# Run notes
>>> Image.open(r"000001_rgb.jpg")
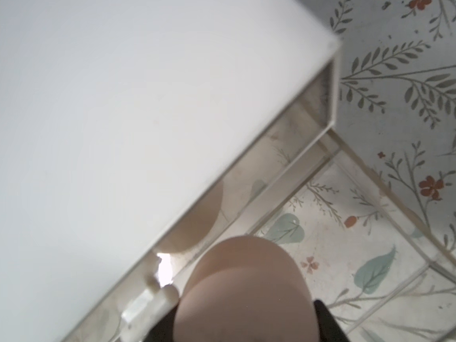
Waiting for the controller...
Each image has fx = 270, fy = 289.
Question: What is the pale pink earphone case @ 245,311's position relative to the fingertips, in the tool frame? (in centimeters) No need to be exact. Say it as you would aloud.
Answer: left zero centimetres; up two centimetres; back two centimetres

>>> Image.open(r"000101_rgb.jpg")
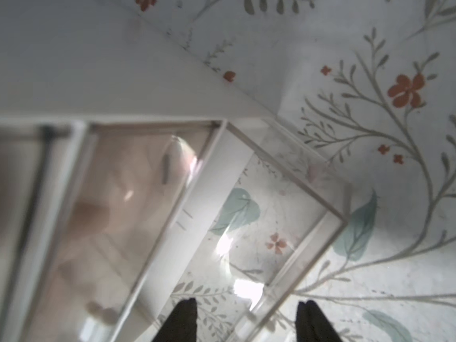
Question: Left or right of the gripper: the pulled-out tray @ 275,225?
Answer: right

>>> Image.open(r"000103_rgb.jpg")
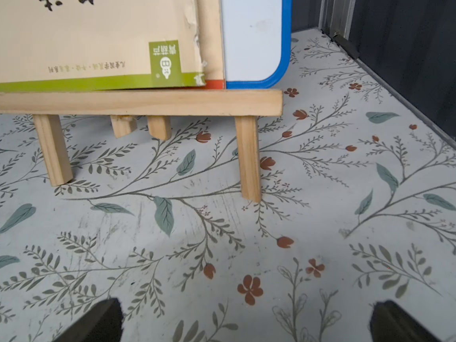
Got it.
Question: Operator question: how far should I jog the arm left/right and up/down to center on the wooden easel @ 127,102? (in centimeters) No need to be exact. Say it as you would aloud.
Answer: left eight centimetres; up four centimetres

